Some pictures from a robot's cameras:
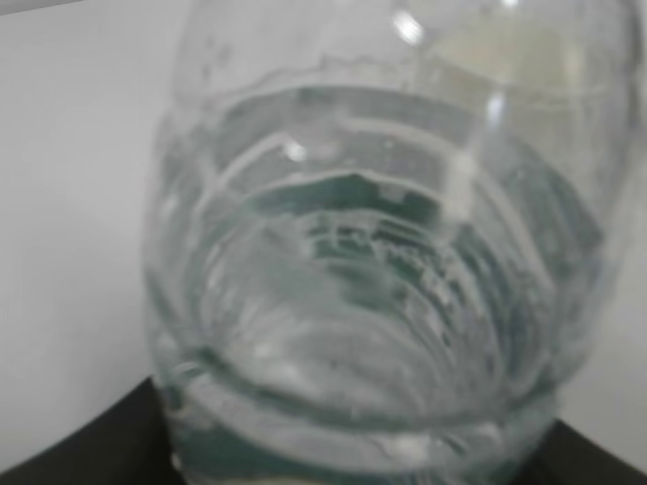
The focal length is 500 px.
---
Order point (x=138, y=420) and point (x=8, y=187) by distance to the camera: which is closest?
point (x=138, y=420)
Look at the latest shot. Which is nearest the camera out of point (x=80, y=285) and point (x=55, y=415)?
point (x=55, y=415)
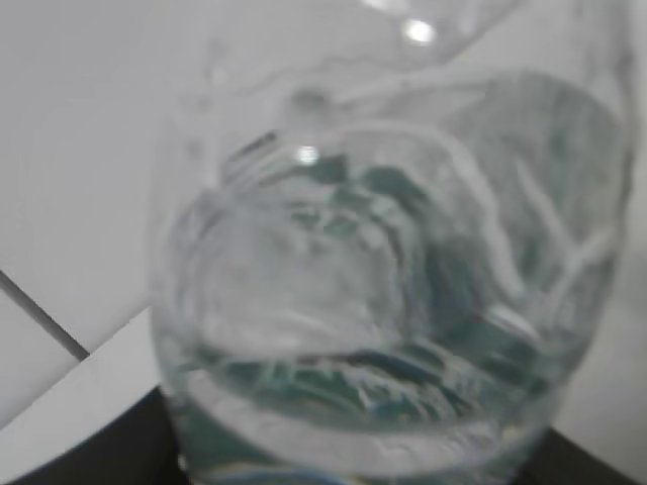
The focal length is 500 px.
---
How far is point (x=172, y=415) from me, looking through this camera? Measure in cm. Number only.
8.2
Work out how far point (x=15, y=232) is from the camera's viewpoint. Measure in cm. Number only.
32.5
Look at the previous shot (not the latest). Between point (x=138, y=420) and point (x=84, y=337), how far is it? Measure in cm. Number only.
10.3
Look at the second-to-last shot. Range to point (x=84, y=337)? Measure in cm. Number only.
16.9
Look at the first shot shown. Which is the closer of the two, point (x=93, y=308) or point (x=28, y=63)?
point (x=93, y=308)
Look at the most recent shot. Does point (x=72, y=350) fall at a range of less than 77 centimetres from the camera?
yes
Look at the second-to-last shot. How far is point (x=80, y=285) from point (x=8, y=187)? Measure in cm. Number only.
7.6
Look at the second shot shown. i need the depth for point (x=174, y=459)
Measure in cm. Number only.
7.6
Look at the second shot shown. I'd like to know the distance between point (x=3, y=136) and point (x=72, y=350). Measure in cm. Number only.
16.2
